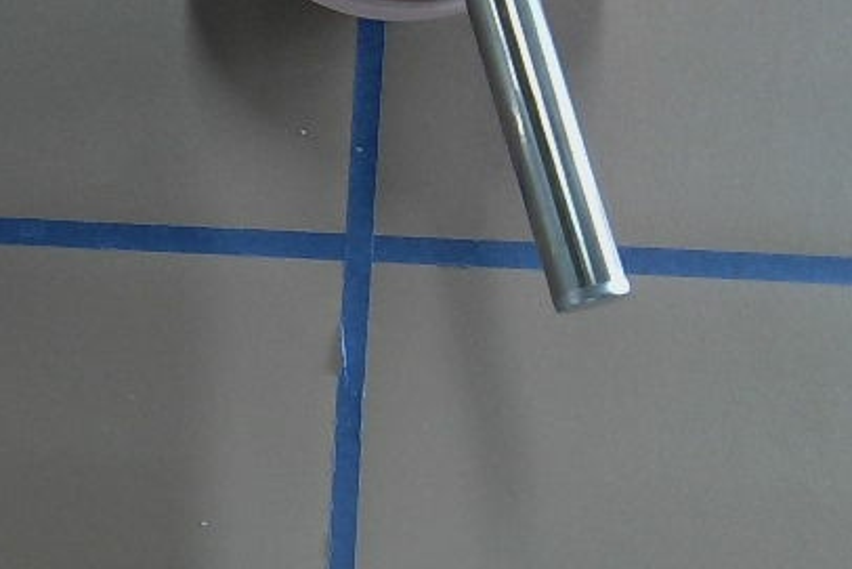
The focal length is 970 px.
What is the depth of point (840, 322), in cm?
34.9
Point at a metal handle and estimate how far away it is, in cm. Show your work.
Location: (582, 261)
Edges: (509, 140), (575, 120)
Size in pixels = sqrt((575 - 509)^2 + (140 - 120)^2) = 69 px
Physical size ≈ 1.7 cm
Distance = focal length * physical size / size in pixels = 970 * 1.7 / 69 = 23.9 cm
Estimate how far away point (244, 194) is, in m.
0.35
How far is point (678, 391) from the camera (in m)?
0.35
